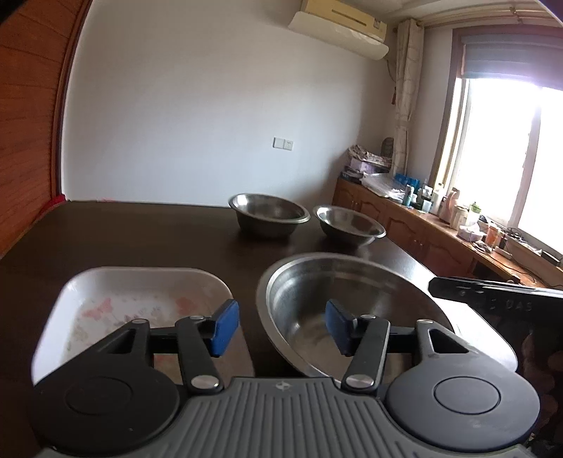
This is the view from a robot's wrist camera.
[request] Tell me the distance between the camera and the point at column 190, row 183. Round it.
[reply] Seen from the camera, the point at column 190, row 183 lies at a depth of 1.9 m.
[request] From where the camera is, is the point at column 329, row 136 the more distant one compared to the point at column 400, row 189? (yes/no)
[reply] Yes
[request] Okay, the point at column 338, row 289 versus the point at column 391, row 123: which one's closer to the camera?
[reply] The nearer to the camera, of the point at column 338, row 289 and the point at column 391, row 123, is the point at column 338, row 289.
[request] If I'm looking through this camera, how far away is the point at column 294, row 175? Round it.
[reply] The distance from the camera to the point at column 294, row 175 is 2.1 m.
[request] Could you check if the point at column 434, row 90 is closer to the camera than 0.65 m? (yes/no)
[reply] No
